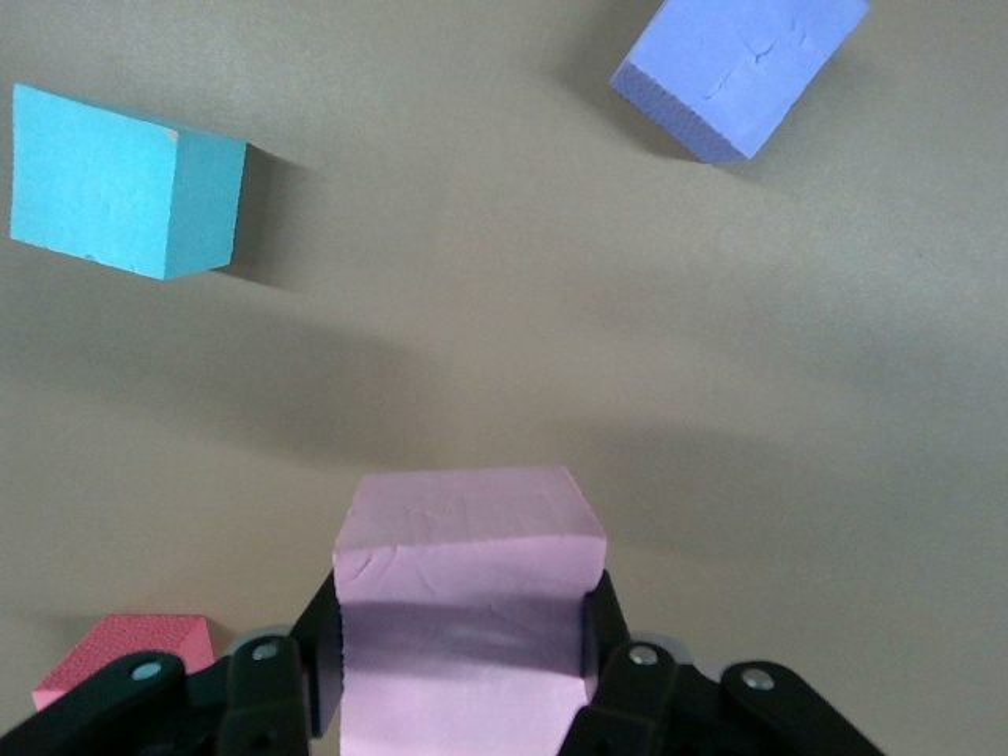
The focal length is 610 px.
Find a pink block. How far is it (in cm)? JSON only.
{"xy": [466, 567], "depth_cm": 13.5}
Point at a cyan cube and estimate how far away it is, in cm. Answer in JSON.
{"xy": [120, 188], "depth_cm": 23.4}
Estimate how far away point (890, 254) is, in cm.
29.4
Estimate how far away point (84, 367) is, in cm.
31.8
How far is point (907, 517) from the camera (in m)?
0.337
